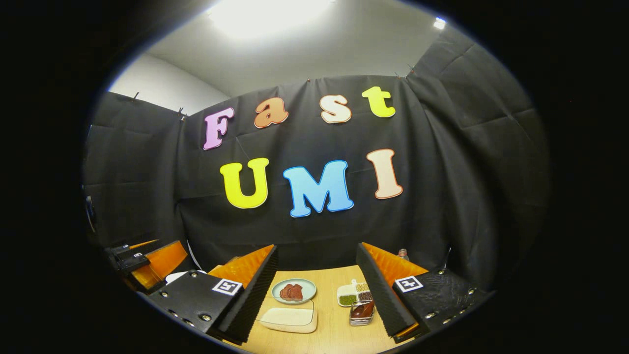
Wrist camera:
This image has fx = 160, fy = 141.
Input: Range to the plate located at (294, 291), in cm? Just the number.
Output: 52.9
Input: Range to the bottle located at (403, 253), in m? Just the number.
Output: 0.441
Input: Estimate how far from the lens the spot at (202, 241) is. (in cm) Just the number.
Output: 80.8
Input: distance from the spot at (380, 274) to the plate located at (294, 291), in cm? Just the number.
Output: 67.3
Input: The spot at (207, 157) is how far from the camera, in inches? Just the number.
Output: 33.3
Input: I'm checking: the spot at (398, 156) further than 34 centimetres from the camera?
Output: Yes
